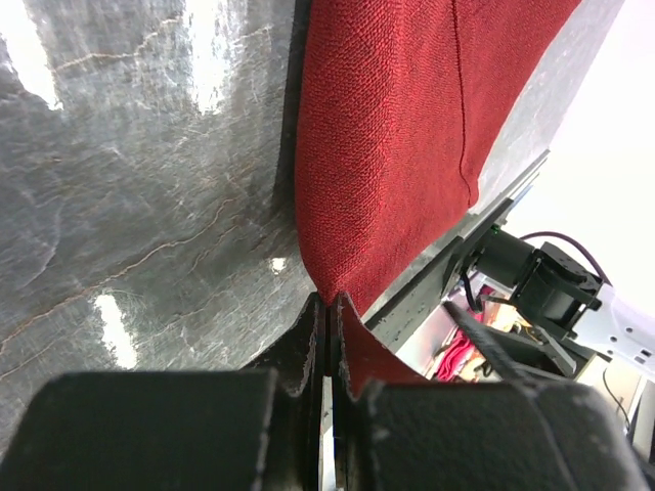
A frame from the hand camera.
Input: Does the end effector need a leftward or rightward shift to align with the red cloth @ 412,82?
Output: Right.
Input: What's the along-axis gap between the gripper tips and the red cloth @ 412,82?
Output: 7.7 centimeters.
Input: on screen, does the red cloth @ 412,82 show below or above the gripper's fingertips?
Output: Above.
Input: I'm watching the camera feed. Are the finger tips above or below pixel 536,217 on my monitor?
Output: Below.
